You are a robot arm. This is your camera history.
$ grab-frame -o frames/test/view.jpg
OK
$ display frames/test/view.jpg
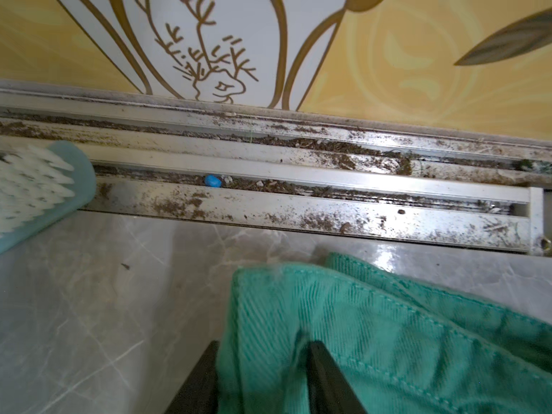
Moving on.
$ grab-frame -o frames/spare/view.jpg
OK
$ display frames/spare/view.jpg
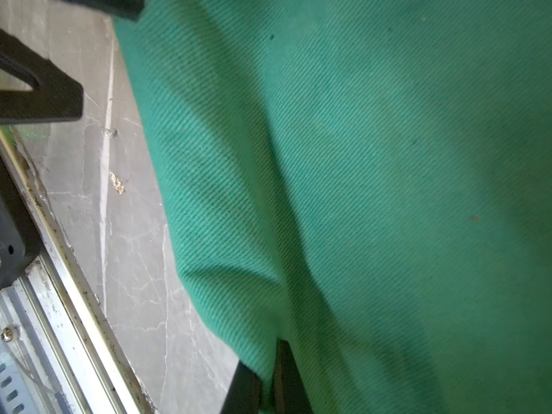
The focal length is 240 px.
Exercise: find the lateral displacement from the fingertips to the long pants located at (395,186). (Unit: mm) 52 mm to the right
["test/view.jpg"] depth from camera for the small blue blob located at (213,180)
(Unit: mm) 155 mm
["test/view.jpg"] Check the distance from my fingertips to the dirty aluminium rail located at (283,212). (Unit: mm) 79 mm
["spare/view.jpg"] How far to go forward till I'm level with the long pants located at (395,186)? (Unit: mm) 26 mm
